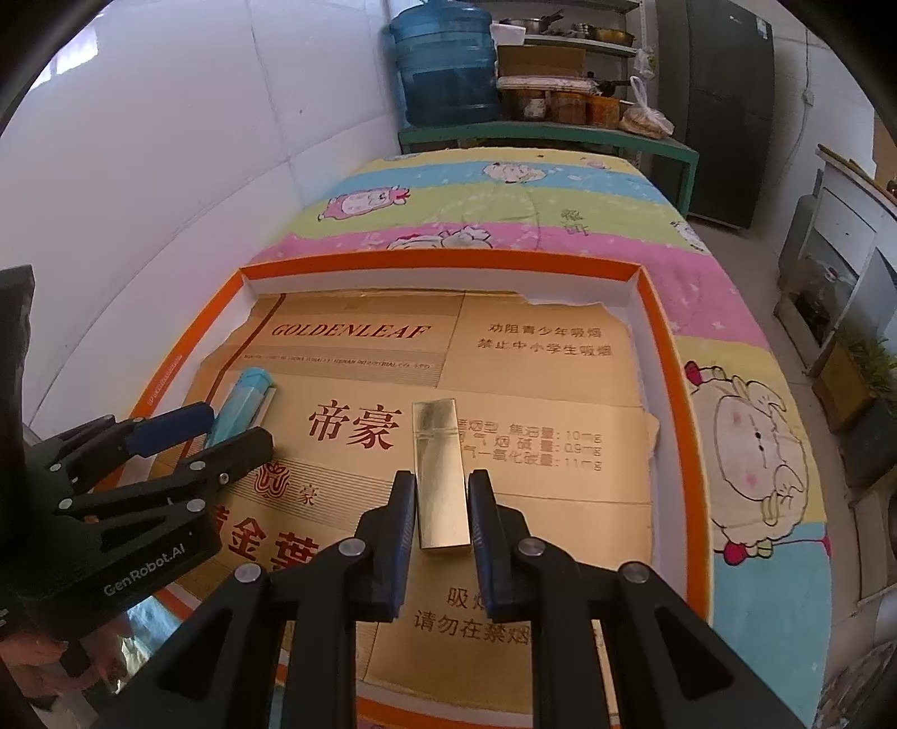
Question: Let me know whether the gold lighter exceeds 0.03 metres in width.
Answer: No.

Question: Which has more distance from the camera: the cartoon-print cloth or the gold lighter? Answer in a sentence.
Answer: I think the cartoon-print cloth.

